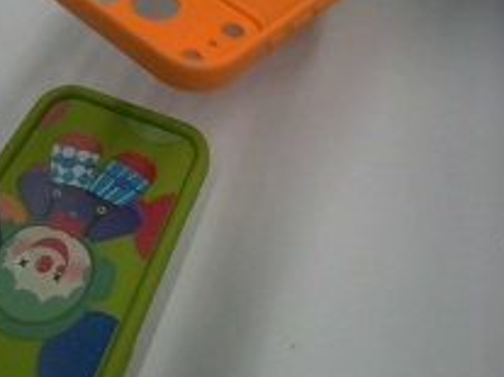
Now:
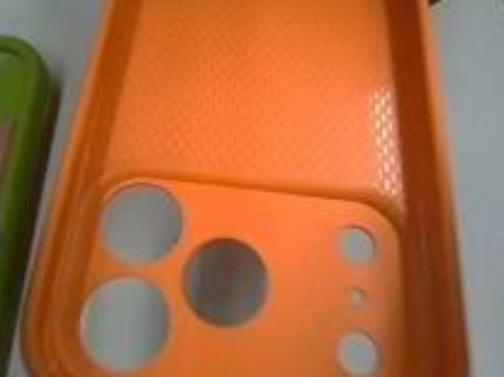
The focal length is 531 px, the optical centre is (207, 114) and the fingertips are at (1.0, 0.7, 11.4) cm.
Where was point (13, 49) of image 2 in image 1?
[187, 135]
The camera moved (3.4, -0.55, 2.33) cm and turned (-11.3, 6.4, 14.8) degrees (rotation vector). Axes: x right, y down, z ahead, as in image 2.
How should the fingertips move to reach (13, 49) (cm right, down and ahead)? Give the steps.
Match in image 1: (187, 135)
Lens distortion: small
Without the rotation = (187, 135) rotated by (11.3, -6.4, -14.8) degrees = (120, 43)
Shift in x = 120 - 13 = 107 px
Pixels from centre = 120 - 207 = -87 px
Depth = (focal length * move right - pixels from centre * move ahead) / shift = (531 * 3.4 - (-87) * 2.33) / 107 = (1805.4 - (-202.71)) / 107 = 2008.11 / 107 = 18.8 cm
Right of the camera = (x - centre x) * depth / focal length = (13 - 207) * 18.8 / 531 = -6.9 cm
Down from the camera = (y - centre y) * depth / focal length = (49 - 114) * 18.8 / 531 = -2.3 cm
Offset = (right, down, depth) - fingertips = (-6.9, -2.3, 18.8) - (1.0, 0.7, 11.4) = (-7.9, -3.0, 7.4) cm
Between the fingers? no
